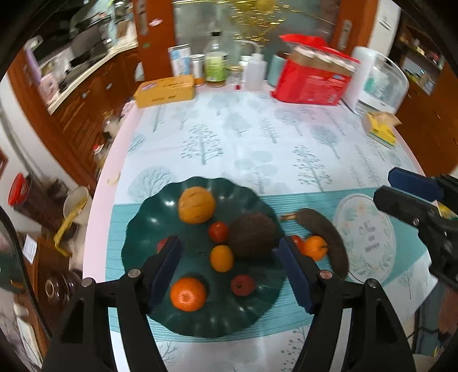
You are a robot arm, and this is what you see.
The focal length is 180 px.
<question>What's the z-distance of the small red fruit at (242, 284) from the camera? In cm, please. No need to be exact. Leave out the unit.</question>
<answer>20</answer>
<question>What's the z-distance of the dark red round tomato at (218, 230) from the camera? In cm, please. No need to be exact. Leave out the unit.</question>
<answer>24</answer>
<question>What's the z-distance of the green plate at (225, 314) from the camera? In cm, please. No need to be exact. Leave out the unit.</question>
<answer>19</answer>
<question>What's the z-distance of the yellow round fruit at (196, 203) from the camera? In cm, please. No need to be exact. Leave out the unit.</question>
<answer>23</answer>
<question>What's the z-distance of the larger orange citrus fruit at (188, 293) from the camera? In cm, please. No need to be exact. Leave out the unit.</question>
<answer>18</answer>
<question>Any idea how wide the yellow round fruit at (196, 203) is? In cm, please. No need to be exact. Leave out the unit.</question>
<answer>5</answer>
